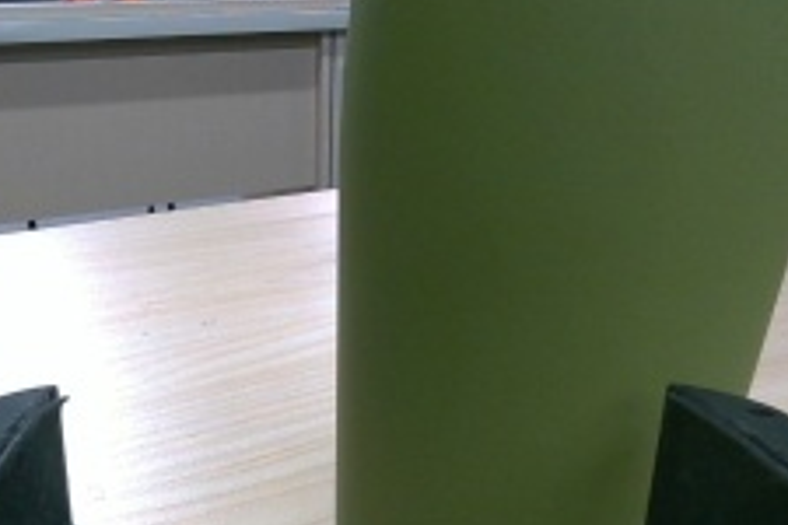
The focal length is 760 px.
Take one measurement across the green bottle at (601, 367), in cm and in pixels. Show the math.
Physical span: about 6.1 cm
Edges: (340, 362), (750, 371)
Span in pixels = sqrt((750 - 340)^2 + (371 - 362)^2) = 410 px
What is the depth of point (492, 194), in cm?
9.8
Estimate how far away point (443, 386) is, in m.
0.114
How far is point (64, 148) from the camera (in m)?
1.590
